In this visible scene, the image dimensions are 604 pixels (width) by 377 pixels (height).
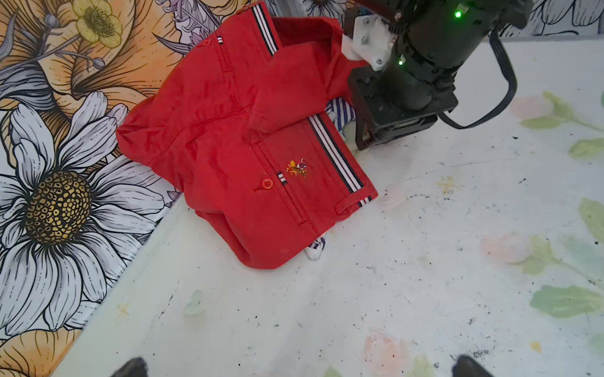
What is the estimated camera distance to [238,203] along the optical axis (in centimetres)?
38.4

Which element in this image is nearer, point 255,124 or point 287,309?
point 287,309

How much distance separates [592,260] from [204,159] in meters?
0.431

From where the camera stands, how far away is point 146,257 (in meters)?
0.510

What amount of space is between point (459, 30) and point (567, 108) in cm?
24.0

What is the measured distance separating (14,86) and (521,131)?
2.044 ft

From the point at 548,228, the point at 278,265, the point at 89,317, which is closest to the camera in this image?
the point at 548,228

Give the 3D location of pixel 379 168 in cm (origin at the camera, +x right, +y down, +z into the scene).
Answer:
(10.5, -2.4, 42.1)

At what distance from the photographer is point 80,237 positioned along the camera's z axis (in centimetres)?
47.5

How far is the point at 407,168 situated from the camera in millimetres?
403

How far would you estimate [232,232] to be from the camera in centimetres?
40.8

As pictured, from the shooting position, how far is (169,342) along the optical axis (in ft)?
1.316

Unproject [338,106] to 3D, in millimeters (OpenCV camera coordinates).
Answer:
(51, -107, 439)

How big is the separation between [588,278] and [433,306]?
131 millimetres

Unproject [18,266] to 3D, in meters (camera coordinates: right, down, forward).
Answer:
(-0.391, 0.102, 0.422)

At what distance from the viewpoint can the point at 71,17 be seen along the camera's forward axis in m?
0.420

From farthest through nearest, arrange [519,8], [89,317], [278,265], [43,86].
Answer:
[89,317] → [43,86] → [278,265] → [519,8]

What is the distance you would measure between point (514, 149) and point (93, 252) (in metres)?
0.615

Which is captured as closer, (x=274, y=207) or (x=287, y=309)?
(x=287, y=309)

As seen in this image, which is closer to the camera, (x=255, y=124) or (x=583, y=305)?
(x=583, y=305)

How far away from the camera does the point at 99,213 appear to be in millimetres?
490

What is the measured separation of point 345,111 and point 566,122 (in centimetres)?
25.9

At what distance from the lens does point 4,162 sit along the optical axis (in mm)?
394
